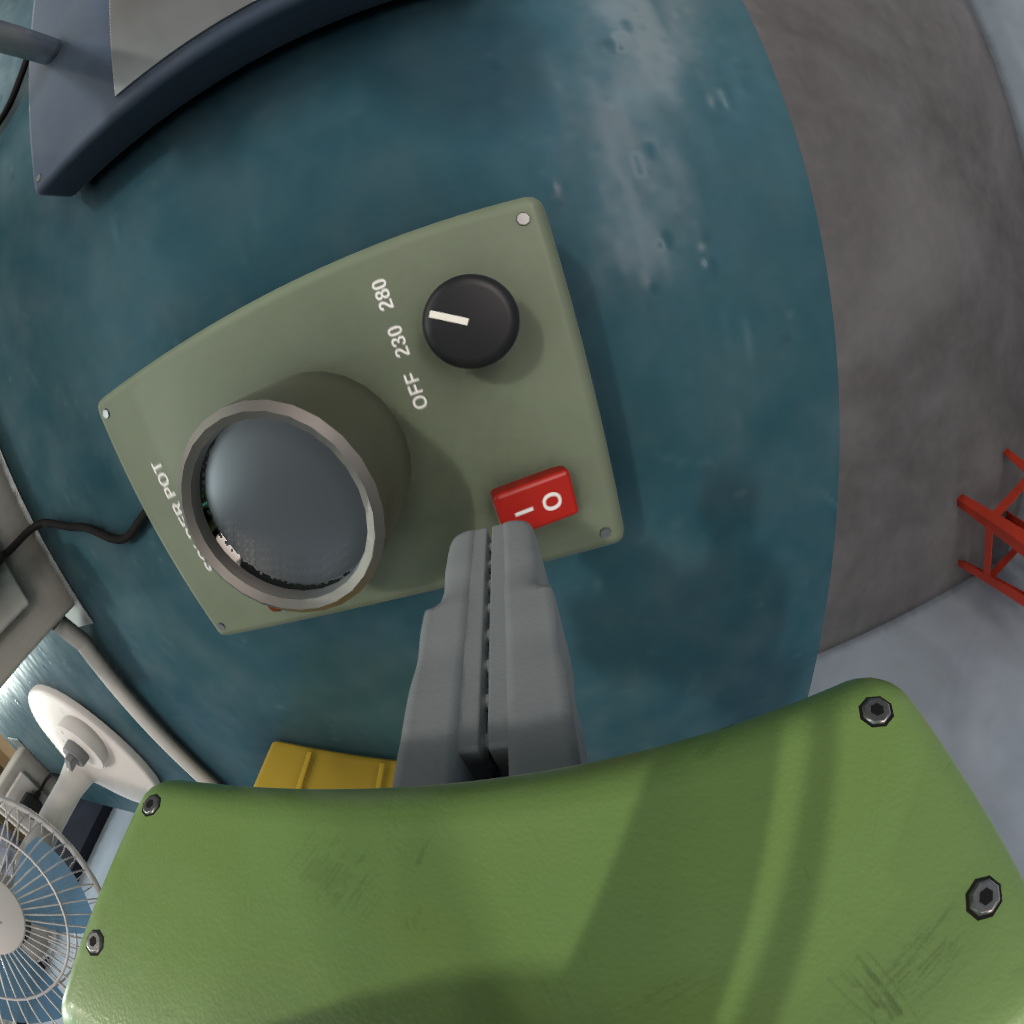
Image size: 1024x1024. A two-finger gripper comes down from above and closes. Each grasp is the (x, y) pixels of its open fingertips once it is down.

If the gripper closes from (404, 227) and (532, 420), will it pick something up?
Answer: Yes

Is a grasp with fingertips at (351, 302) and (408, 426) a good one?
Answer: No

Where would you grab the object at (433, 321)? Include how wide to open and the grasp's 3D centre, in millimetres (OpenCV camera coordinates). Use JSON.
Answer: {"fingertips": [[425, 258], [519, 383]], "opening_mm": 50, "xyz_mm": [-12, -58, 133]}

